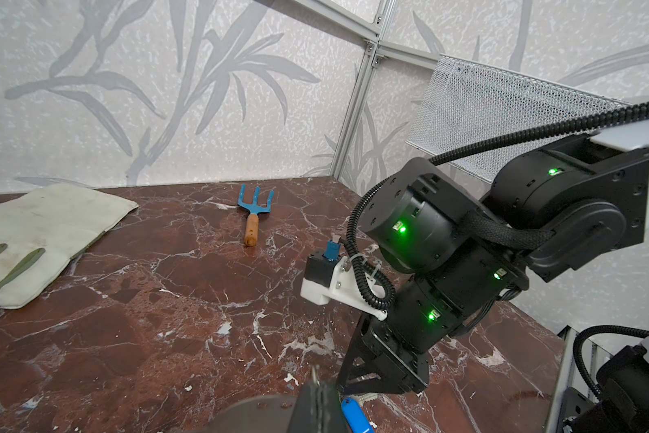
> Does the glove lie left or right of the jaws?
Relative to my fingers, the glove is on my left.
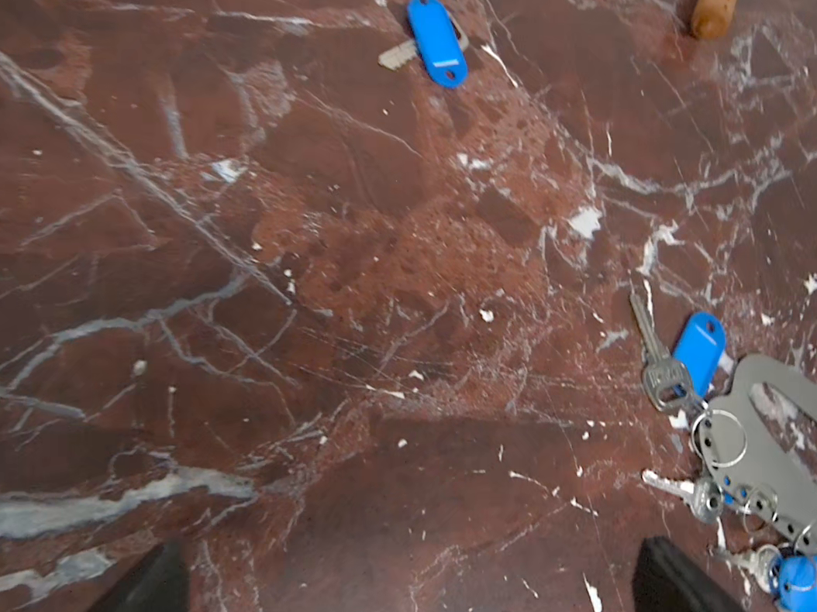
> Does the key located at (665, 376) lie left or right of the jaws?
Relative to my fingers, the key located at (665, 376) is on my right.
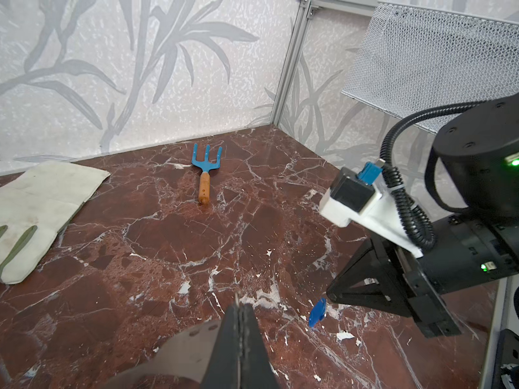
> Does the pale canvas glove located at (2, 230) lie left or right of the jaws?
Relative to my fingers, the pale canvas glove is on my left.
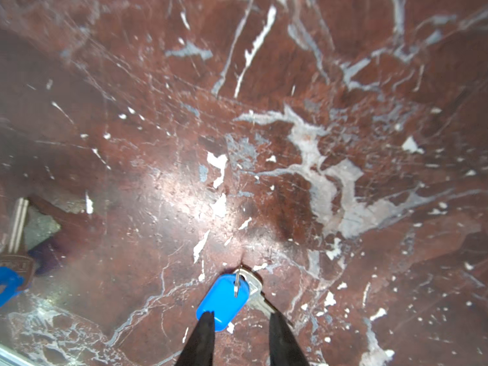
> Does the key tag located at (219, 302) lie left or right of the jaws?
Relative to my fingers, the key tag located at (219, 302) is on my left.
